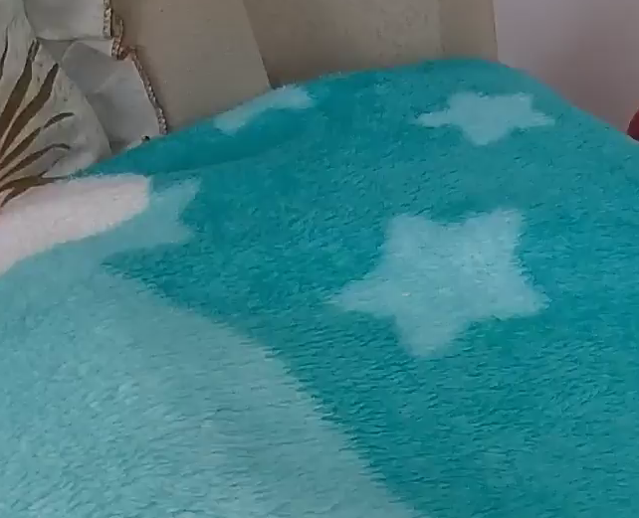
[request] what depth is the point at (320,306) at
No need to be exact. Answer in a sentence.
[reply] Measured from the camera, the point at (320,306) is 18 cm away.
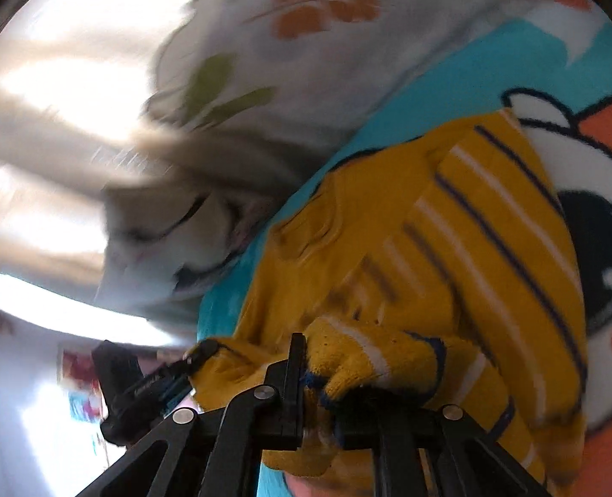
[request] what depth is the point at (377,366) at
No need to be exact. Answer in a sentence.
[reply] Measured from the camera, the point at (377,366) is 7 cm away.
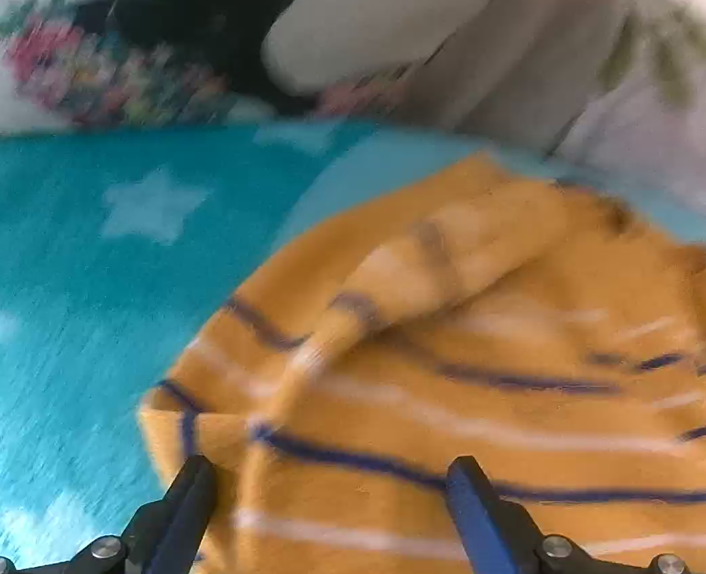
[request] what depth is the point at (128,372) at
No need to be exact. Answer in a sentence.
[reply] Measured from the camera, the point at (128,372) is 15 cm away.
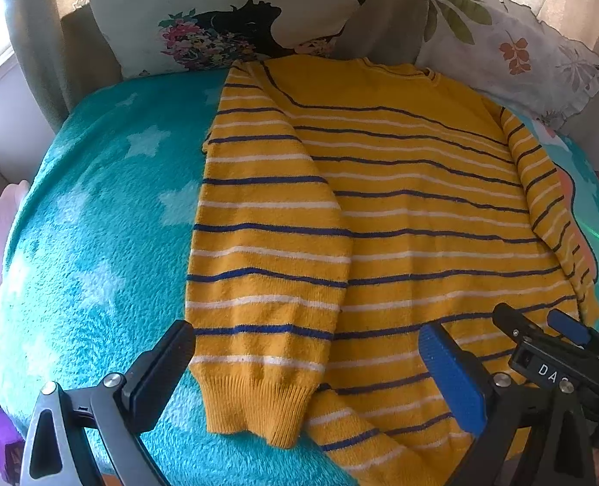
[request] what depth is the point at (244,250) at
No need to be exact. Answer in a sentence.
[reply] Measured from the camera, the point at (244,250) is 19 cm away.
